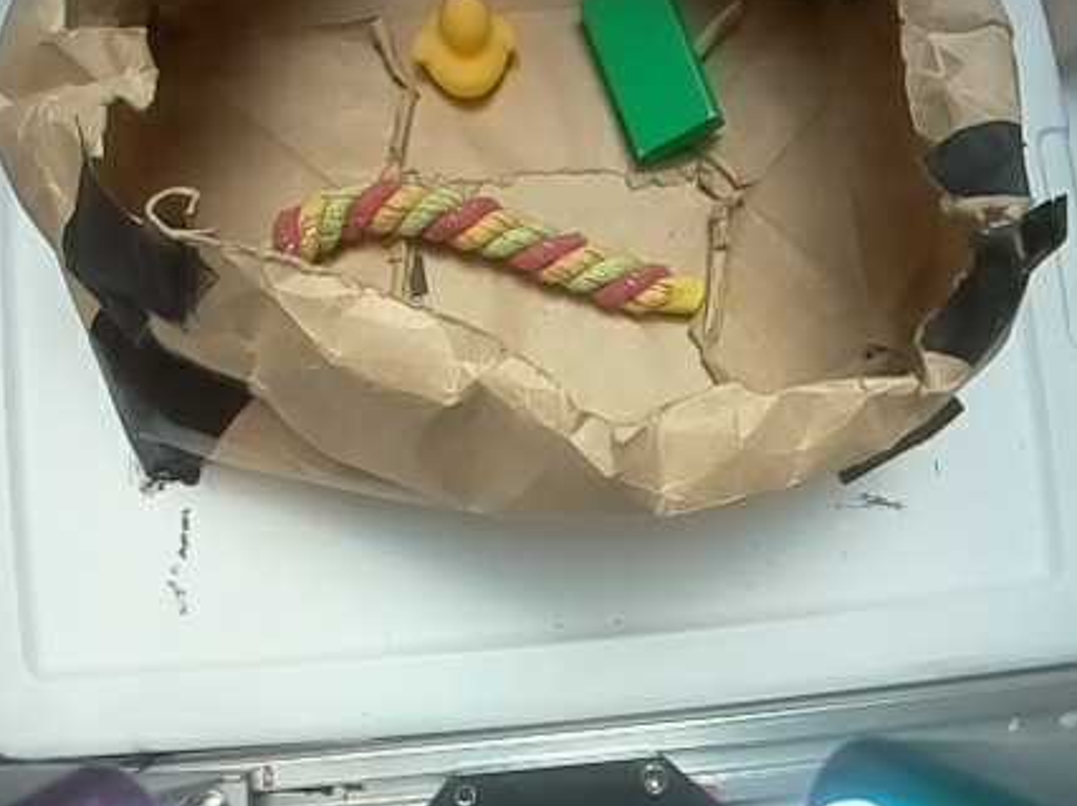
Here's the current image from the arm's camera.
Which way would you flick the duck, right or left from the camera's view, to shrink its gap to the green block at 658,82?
right

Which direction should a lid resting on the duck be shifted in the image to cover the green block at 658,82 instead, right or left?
right

